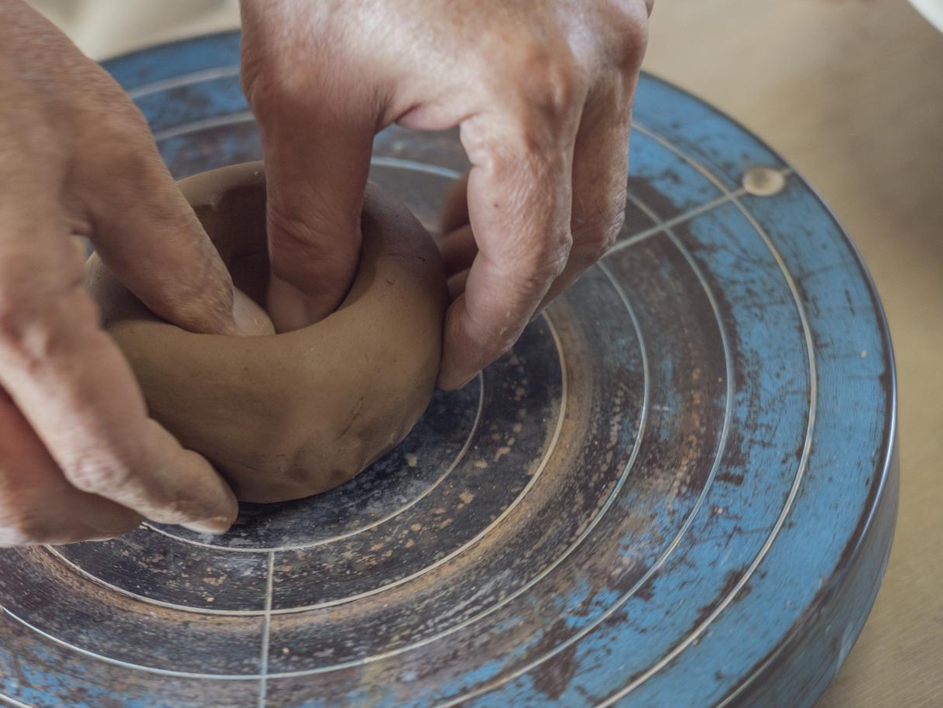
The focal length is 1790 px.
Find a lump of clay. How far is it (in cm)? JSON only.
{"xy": [301, 371], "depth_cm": 40.1}
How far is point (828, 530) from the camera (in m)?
0.388
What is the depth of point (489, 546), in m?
0.402
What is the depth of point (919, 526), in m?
0.437
